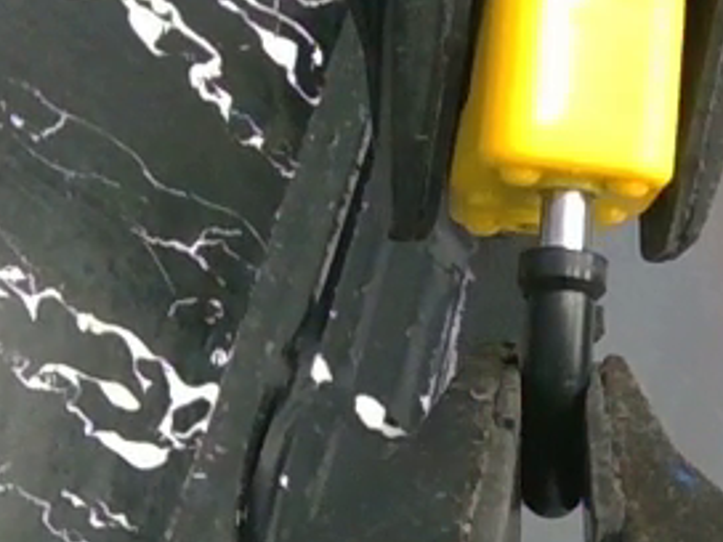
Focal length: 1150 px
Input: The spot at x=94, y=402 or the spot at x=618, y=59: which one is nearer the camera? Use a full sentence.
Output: Looking at the spot at x=94, y=402 and the spot at x=618, y=59, what sits nearer the lens is the spot at x=618, y=59.
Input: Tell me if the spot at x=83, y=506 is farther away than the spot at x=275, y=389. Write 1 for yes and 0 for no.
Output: 0
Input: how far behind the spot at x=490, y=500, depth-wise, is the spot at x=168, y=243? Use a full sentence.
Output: Subtracting the depth of the spot at x=490, y=500 from that of the spot at x=168, y=243 gives 33.7cm.
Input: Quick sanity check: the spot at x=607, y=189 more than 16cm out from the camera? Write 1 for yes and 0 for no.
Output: 0
